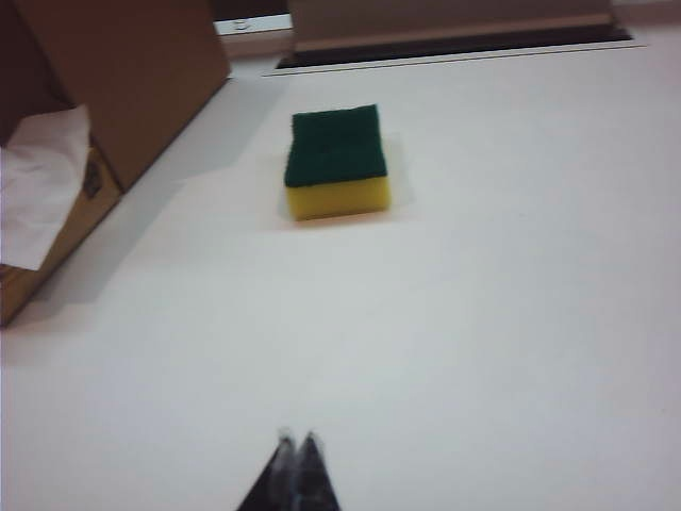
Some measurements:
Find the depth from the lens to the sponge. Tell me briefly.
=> I'd say 31.8cm.
